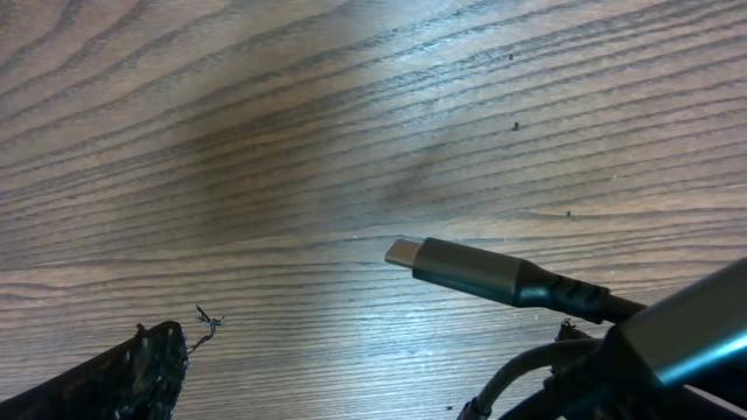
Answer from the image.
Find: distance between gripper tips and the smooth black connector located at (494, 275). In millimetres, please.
roughly 41 millimetres
